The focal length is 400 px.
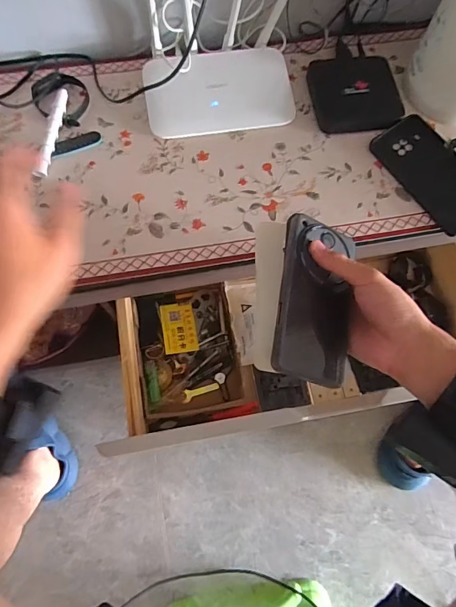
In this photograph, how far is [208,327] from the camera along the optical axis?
688 mm

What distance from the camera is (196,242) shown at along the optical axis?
0.49 m

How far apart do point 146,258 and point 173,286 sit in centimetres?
4.7

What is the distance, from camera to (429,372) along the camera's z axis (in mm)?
342

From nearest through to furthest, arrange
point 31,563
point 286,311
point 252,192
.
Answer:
point 286,311
point 252,192
point 31,563

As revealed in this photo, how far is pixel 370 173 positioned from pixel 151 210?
0.29 m

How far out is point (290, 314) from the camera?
0.37 metres

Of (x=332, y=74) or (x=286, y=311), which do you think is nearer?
(x=286, y=311)

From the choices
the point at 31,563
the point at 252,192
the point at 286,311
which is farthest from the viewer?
the point at 31,563

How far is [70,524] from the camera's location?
29.94 inches

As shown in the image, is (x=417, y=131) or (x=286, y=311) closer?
(x=286, y=311)

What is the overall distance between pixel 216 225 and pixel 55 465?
540mm

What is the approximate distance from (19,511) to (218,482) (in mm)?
397

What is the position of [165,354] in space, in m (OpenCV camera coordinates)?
(-0.102, 0.083, 0.658)

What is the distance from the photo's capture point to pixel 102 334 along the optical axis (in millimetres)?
779

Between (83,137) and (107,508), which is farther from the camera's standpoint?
(107,508)

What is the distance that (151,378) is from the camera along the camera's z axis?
64.7 centimetres

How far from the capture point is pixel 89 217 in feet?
1.63

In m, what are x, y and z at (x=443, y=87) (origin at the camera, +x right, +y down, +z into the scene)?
(0.280, -0.281, 0.524)

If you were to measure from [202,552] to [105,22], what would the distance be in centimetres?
88.1

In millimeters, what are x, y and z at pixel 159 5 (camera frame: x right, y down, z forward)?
(-87, -376, 507)

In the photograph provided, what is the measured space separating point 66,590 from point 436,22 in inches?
41.33

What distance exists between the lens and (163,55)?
54.7 cm
